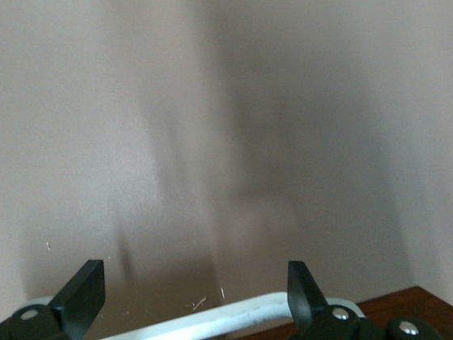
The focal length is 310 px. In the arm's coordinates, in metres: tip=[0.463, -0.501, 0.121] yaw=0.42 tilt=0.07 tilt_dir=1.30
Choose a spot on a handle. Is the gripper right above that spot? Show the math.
Handle: pixel (222, 316)
Where the gripper would land: (199, 211)
Gap right in the image ≈ 0.012 m
Gap up in the image ≈ -0.023 m
Image right, in the arm's axes = (cos(yaw), sin(yaw)) = (cos(0.42), sin(0.42)) = (0.913, 0.408)
Image up, in the arm's axes = (-sin(yaw), cos(yaw)) = (-0.408, 0.913)
Move = gap right × image right + gap up × image up = 0.012 × (0.913, 0.408) + (-0.023) × (-0.408, 0.913) = (0.020, -0.016) m
New position = tip + move = (0.463, -0.501) + (0.020, -0.016) = (0.483, -0.517) m
Distance to move = √(0.020² + (-0.016)²) = 0.026 m
Lined up (within 0.02 m)? 0.026 ≥ 0.02, so no
